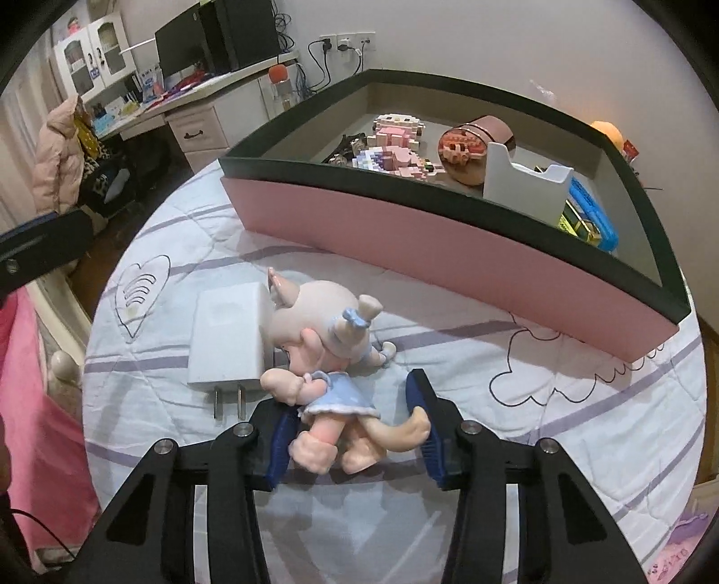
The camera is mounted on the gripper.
Q: please estimate depth for pixel (279, 267)
Give it in m.
A: Looks like 0.160 m.
Q: For pixel (433, 121) and pixel (337, 182), whose distance to the camera is larger?
A: It's pixel (433, 121).
Q: Between pixel (342, 114) and pixel (468, 444), which is nearer the lens?
A: Pixel (468, 444) is closest.
Q: i need the depth for pixel (142, 157)
Give it in m.
A: It's about 1.039 m away.
Q: Give the 3D distance separating pixel (342, 114) and pixel (574, 308). Give it in m.
A: 0.259 m
Q: Tell me the distance between the camera and pixel (574, 308). Give it in m.
A: Depth: 0.105 m.
Q: what's the real distance pixel (279, 267) to pixel (142, 157)
Give it in m.
A: My estimate is 1.667 m.
